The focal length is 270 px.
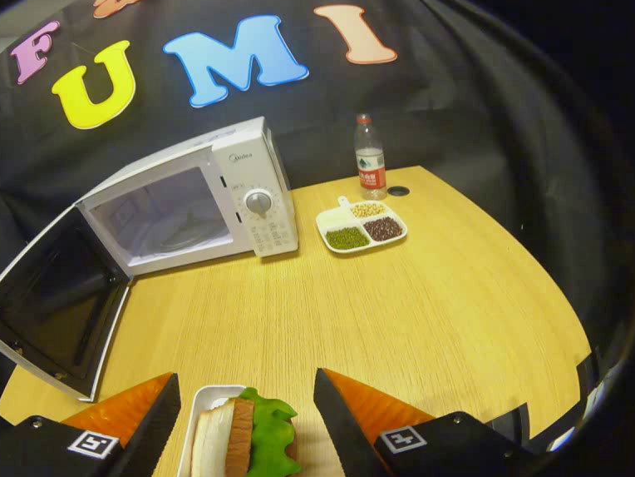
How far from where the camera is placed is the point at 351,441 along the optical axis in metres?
0.077

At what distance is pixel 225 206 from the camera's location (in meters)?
0.438

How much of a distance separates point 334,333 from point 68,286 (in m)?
0.424

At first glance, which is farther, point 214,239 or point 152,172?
point 214,239

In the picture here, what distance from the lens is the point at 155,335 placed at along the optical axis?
344mm

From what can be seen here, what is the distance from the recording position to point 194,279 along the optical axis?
0.460 metres

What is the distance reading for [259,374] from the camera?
0.278m

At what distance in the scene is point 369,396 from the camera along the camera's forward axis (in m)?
0.107

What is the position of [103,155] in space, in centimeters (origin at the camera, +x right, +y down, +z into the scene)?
(-61.7, -31.9, 58.1)

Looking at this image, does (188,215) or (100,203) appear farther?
(188,215)

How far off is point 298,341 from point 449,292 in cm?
23.0

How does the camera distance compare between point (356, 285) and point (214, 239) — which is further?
point (214, 239)

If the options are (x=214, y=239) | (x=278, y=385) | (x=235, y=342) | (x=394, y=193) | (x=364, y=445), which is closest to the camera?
(x=364, y=445)

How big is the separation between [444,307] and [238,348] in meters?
0.290

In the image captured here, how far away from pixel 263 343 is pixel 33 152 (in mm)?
1010

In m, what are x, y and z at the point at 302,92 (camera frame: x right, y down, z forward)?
(-0.009, -0.452, 0.636)

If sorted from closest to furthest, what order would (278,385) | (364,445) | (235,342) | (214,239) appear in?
(364,445)
(278,385)
(235,342)
(214,239)

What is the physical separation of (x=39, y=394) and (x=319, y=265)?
634 mm

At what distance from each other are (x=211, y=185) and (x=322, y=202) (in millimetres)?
307

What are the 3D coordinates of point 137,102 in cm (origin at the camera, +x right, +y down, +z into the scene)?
(-46.0, -46.3, 53.6)

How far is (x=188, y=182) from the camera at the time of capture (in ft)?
1.460

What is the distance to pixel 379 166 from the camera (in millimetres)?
570

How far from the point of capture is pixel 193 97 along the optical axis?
0.578 metres
